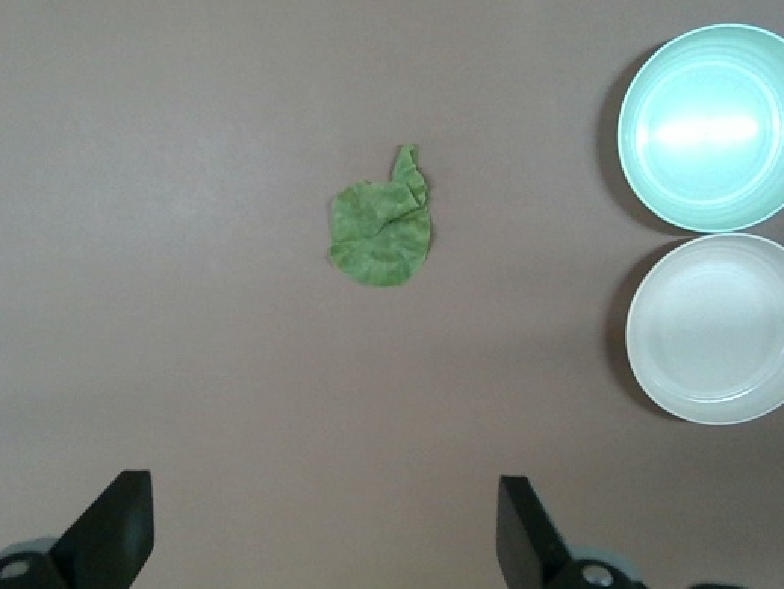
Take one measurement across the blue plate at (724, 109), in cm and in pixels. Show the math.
Actual span: about 19.8 cm
Edge pixels: (721, 24), (721, 230)
Span in the image = 230 - 24 = 206 px
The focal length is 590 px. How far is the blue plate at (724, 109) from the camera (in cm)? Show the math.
Depth = focal length * actual span / span in the image = 590 * 19.8 / 206 = 56.7 cm
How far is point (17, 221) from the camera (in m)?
0.634
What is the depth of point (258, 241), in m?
0.625
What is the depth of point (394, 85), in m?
0.599
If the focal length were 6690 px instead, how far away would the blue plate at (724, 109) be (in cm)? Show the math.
Depth = focal length * actual span / span in the image = 6690 * 19.8 / 206 = 643.0 cm
